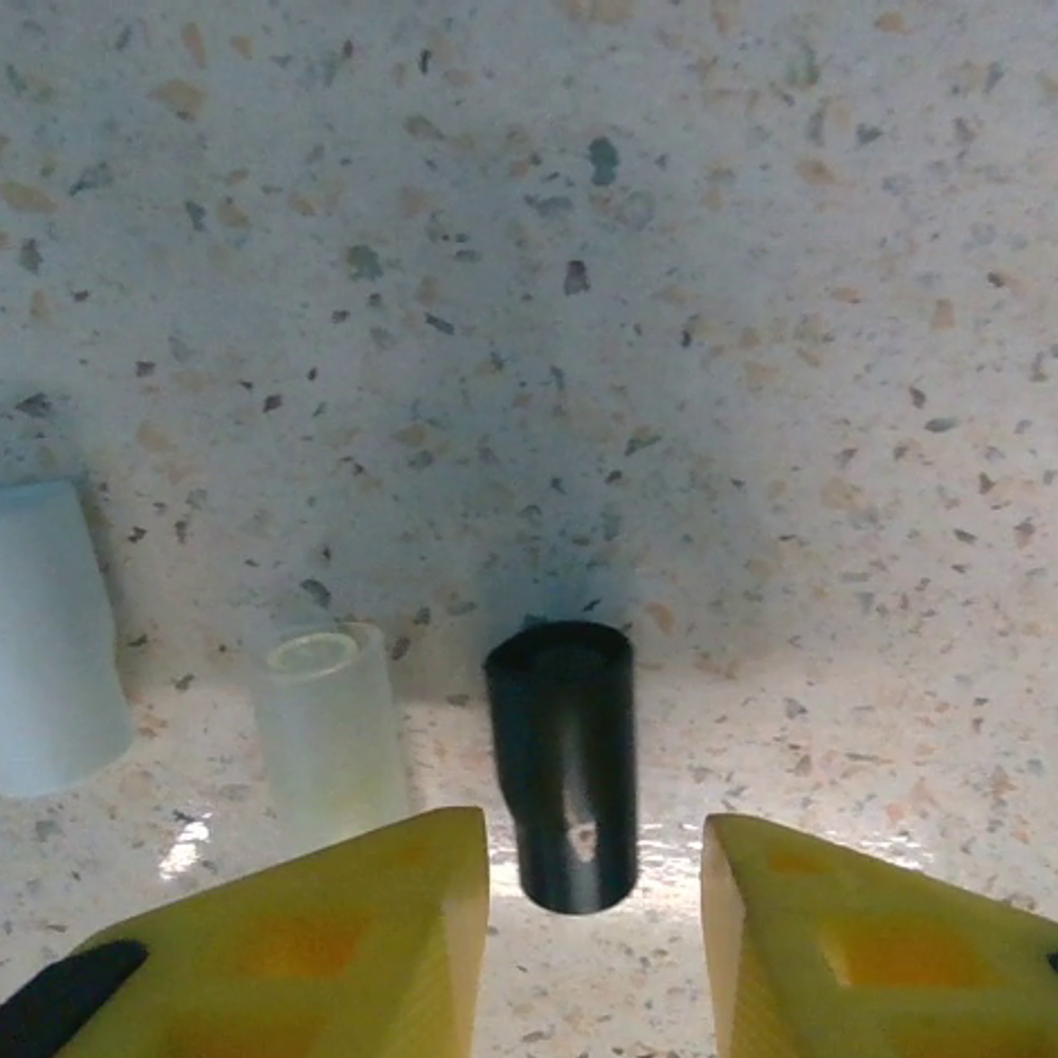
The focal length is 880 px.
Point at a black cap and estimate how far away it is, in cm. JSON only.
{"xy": [564, 767], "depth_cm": 9.1}
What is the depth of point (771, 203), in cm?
9.1
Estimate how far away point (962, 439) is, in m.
0.100
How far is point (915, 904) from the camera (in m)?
0.069
